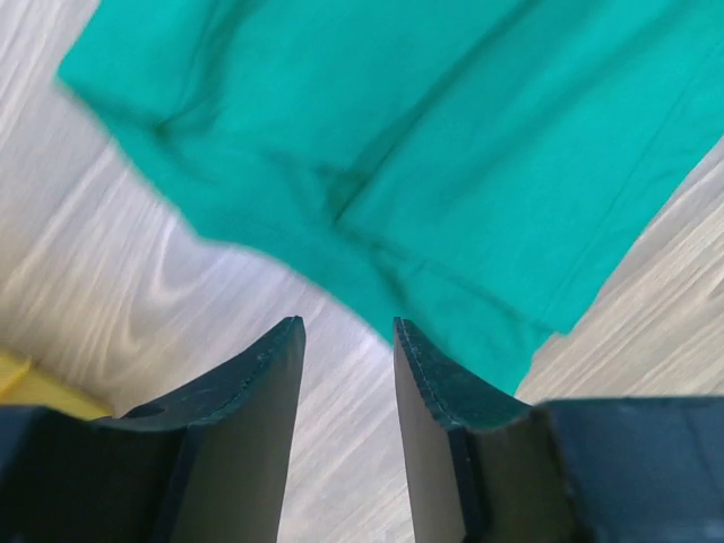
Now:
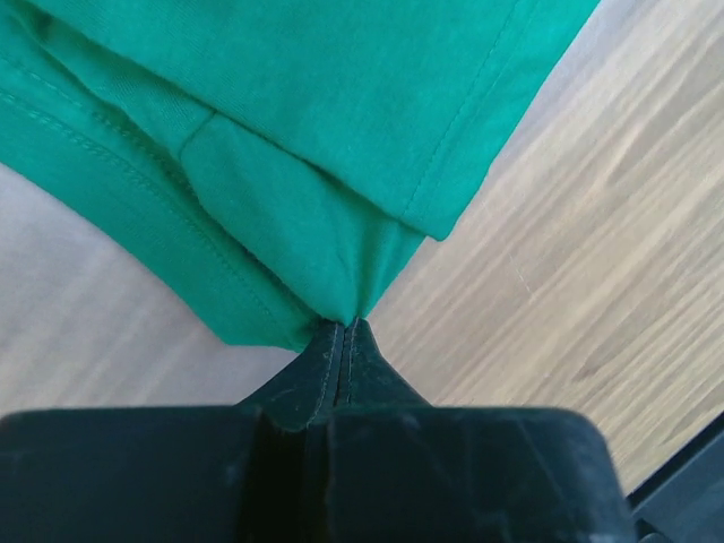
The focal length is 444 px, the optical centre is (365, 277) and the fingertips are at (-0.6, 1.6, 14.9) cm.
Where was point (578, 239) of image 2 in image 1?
[685, 336]
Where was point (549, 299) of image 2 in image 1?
[661, 377]
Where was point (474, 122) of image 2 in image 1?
[586, 267]
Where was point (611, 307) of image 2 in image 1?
[718, 385]
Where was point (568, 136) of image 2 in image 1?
[673, 269]
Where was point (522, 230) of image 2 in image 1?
[638, 328]
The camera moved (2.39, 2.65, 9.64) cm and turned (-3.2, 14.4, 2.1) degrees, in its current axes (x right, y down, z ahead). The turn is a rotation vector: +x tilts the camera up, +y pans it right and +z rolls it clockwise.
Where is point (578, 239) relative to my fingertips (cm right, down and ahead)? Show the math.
In image 1: (685, 336)
Lens distortion: small
Corrected for the turn = (685, 336) rotated by (3.2, -14.4, -2.1) degrees = (539, 297)
Shift in y = 297 − 239 = 58 px
Pixels from centre = 297 − 277 = 20 px
Depth = (focal length × move down − pixels from centre × move ahead) ÷ shift = (444 × 2.65 − 20 × 9.64) ÷ 58 = (1176.6 − 192.8) ÷ 58 = 983.8 ÷ 58 = 17.0 cm
Right of the camera = (x − centre x) × depth ÷ focal length = (578 − 365) × 17.0 ÷ 444 = 8.2 cm
Down from the camera = (y − centre y) × depth ÷ focal length = (239 − 277) × 17.0 ÷ 444 = -1.5 cm
Offset = (right, down, depth) − fingertips = (8.2, -1.5, 17.0) − (-0.6, 1.6, 14.9) = (8.8, -3.1, 2.1) cm
Is that point where the fingertips would close? no
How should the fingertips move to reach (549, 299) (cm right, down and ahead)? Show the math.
In image 1: (661, 377)
Lens distortion: small
Corrected for the turn = (661, 377) rotated by (3.2, -14.4, -2.1) degrees = (521, 333)
Shift in y = 333 − 299 = 34 px
Pixels from centre = 333 − 277 = 56 px
Depth = (focal length × move down − pixels from centre × move ahead) ÷ shift = (444 × 2.65 − 56 × 9.64) ÷ 34 = (1176.6 − 539.84) ÷ 34 = 636.76 ÷ 34 = 18.7 cm
Right of the camera = (x − centre x) × depth ÷ focal length = (549 − 365) × 18.7 ÷ 444 = 7.7 cm
Down from the camera = (y − centre y) × depth ÷ focal length = (299 − 277) × 18.7 ÷ 444 = 0.9 cm
Offset = (right, down, depth) − fingertips = (7.7, 0.9, 18.7) − (-0.6, 1.6, 14.9) = (8.3, -0.7, 3.8) cm
Is that point where the fingertips would close? no
